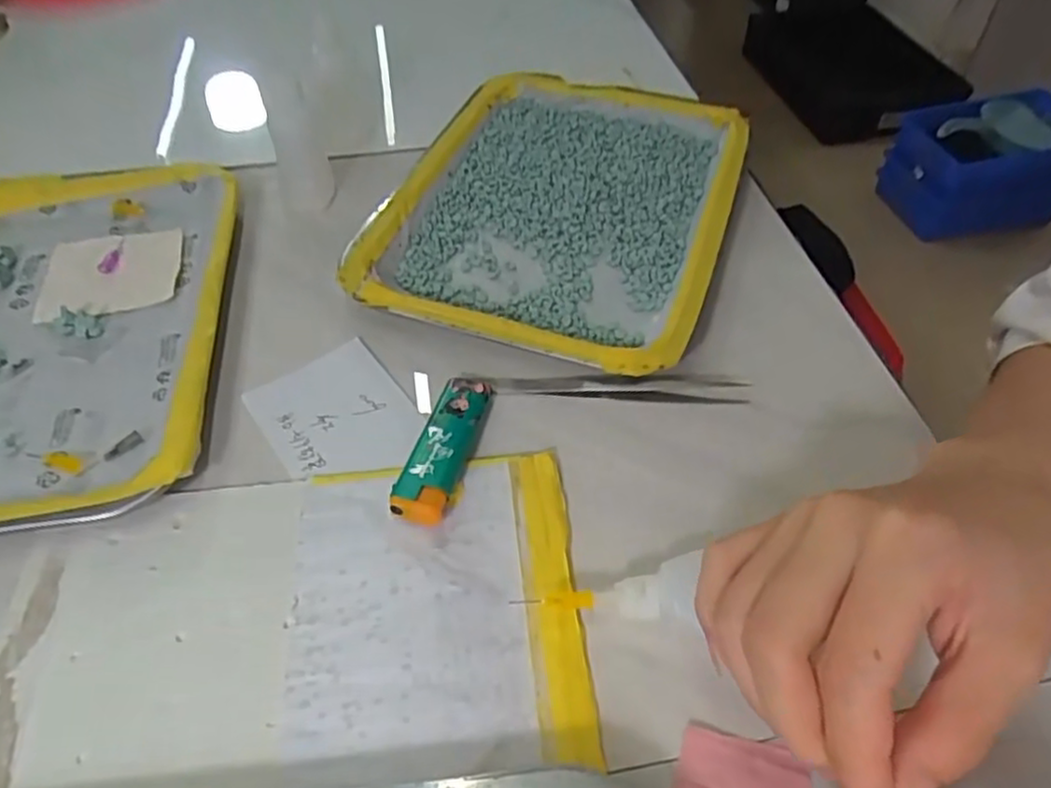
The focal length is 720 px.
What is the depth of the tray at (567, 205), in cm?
42.8
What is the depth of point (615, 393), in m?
0.339
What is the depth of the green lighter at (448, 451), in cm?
31.3
